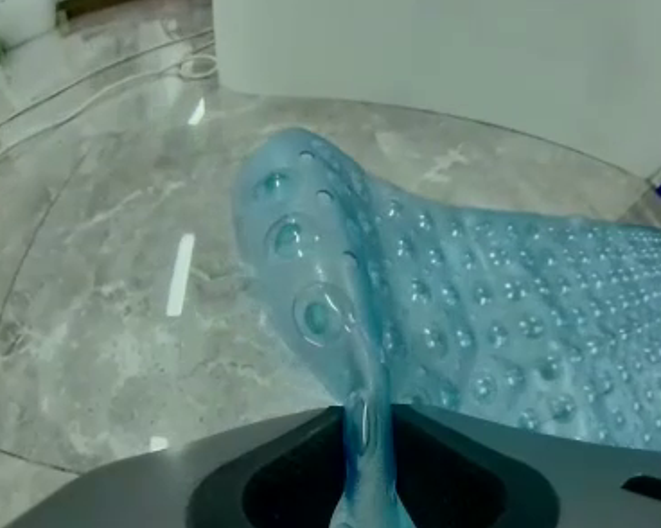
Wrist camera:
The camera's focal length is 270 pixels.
Question: How much distance separates the camera from point (x=167, y=130)?
Answer: It's roughly 33.9 centimeters from the lens.

Question: Say which is nearer to the lens: point (x=503, y=139) or point (x=182, y=431).
Answer: Point (x=182, y=431) is nearer the lens.

Question: Okay, point (x=207, y=311) versus point (x=212, y=385): which one's closer to the camera?
Answer: Point (x=212, y=385) sits closer.

Question: How far back from the lens is point (x=480, y=90)?
Answer: That's 41.7 centimeters.

Question: I'd like to know the distance between point (x=207, y=311) and point (x=182, y=431).
Answer: Straight line: 9.0 centimeters.

Question: Please verify whether the lens is less than 24 centimeters from point (x=431, y=128).
Answer: No.

